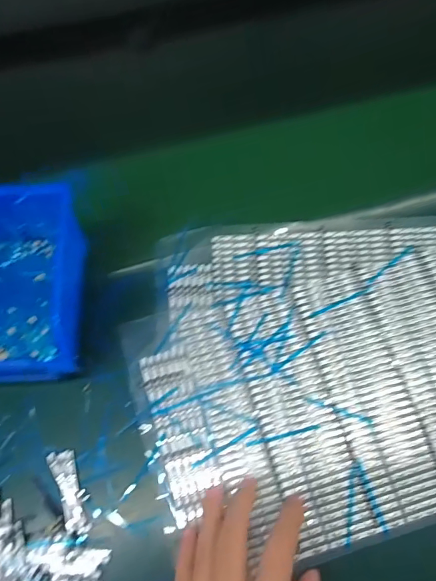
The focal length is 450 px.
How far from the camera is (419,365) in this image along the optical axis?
364 mm

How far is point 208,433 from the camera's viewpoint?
1.139 feet

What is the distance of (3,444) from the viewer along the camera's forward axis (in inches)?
13.67

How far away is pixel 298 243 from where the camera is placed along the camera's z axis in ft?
1.381

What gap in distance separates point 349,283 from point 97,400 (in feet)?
0.786

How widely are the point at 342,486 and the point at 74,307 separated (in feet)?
0.873

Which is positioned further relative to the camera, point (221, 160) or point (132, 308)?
point (221, 160)

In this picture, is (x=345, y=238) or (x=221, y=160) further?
(x=221, y=160)

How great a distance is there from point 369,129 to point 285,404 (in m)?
0.344

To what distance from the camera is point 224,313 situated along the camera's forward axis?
390 millimetres

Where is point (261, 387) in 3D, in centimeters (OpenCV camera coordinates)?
(3.7, 8.1, 36.1)

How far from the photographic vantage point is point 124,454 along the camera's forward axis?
34.7 cm

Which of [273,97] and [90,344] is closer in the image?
[90,344]

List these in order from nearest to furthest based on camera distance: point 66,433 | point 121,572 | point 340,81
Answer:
point 121,572
point 66,433
point 340,81

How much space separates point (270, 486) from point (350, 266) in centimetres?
20.7

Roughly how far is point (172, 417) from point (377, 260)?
0.759ft

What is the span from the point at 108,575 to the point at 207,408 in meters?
0.143

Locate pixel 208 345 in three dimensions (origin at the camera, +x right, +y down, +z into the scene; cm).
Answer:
(-0.7, 4.9, 37.9)

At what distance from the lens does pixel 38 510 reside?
1.083 feet

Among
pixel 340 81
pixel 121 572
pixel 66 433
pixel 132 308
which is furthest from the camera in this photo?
pixel 340 81

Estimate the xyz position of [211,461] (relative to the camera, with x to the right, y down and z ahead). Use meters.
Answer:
(-0.005, 0.136, 0.337)

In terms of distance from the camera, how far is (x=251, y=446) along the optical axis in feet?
1.120

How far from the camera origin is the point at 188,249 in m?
0.420
